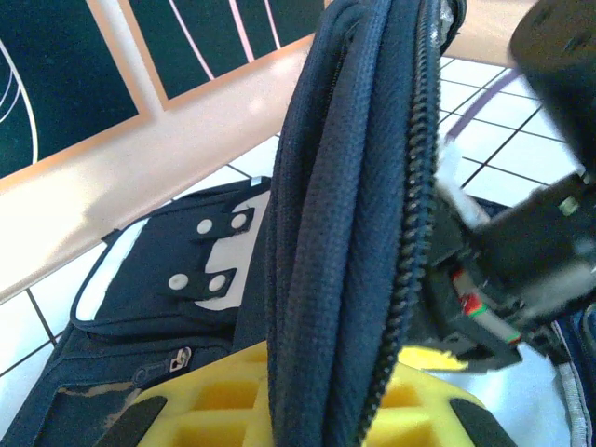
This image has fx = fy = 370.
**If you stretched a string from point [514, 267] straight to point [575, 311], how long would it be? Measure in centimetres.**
3.7 centimetres

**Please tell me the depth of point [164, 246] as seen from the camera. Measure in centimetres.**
30.9 centimetres

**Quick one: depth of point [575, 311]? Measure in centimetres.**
16.1 centimetres

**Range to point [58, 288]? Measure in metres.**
0.423 metres

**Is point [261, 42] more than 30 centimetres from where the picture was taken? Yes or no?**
yes

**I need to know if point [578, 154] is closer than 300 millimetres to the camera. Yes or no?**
yes

